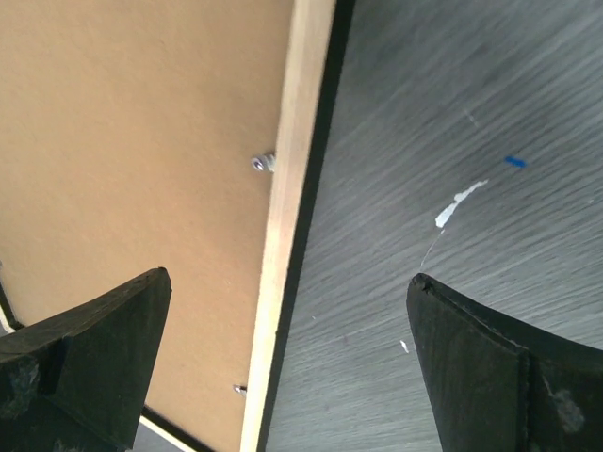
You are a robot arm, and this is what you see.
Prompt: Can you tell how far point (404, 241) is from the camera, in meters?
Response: Its depth is about 0.191 m.

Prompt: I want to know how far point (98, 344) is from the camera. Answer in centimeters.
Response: Roughly 9.5 cm from the viewpoint.

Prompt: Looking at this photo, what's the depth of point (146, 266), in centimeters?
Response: 29.8 cm from the camera.

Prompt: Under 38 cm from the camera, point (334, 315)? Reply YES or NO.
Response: YES

